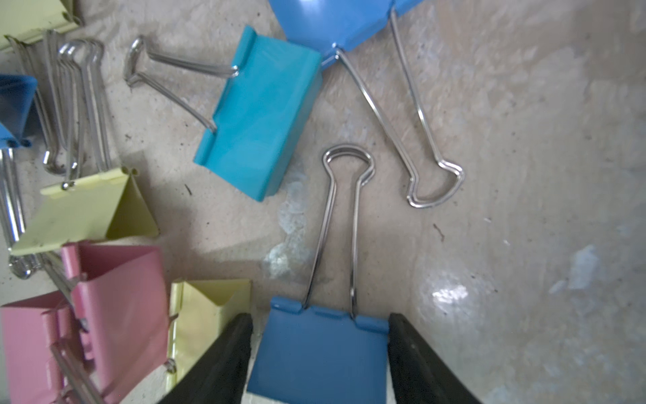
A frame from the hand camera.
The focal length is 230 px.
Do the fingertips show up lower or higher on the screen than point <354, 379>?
In the photo, the fingertips appear higher than point <354, 379>.
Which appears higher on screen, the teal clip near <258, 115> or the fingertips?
In the 2D image, the teal clip near <258, 115> appears higher than the fingertips.
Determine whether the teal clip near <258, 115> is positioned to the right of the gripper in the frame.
No.
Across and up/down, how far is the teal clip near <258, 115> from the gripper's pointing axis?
Shift 2.3 cm left and 7.7 cm up.
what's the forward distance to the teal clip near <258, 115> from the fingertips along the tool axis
2.5 cm more.
